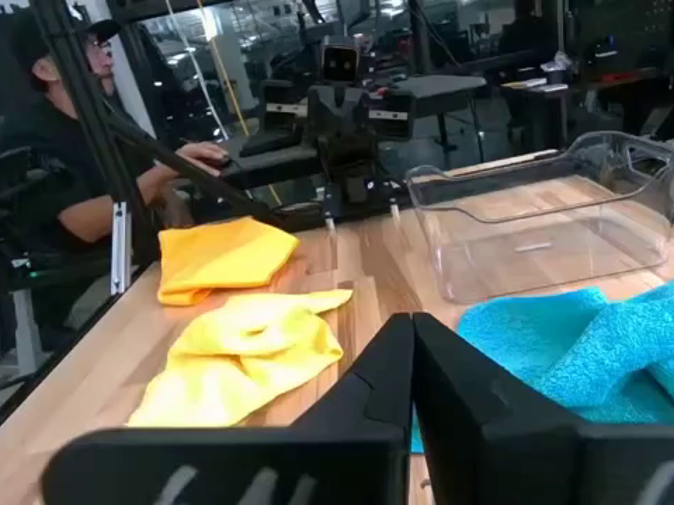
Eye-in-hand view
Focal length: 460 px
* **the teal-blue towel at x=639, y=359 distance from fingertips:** 252mm
